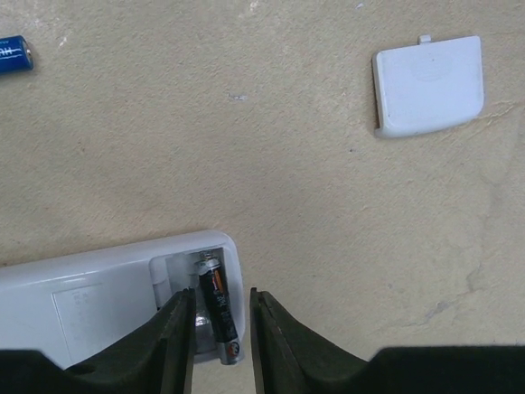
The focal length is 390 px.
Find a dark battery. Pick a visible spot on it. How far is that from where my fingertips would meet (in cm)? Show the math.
Where the fingertips would meet: pixel (223, 292), depth ~ 14.8 cm
Dark battery: pixel (211, 276), depth ~ 14.0 cm
Forward = object depth - fingertip depth = 14.0 - 14.8 = -0.8 cm
Right of the fingertips ~ -0.4 cm
Down from the fingertips ~ -0.7 cm
Straight-line distance = sqrt(forward**2 + right**2 + down**2) = sqrt((-0.8)**2 + (-0.4)**2 + (-0.7)**2) = 1.1 cm
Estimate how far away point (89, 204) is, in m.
0.147
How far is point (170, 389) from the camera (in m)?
0.082
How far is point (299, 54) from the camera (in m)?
0.150
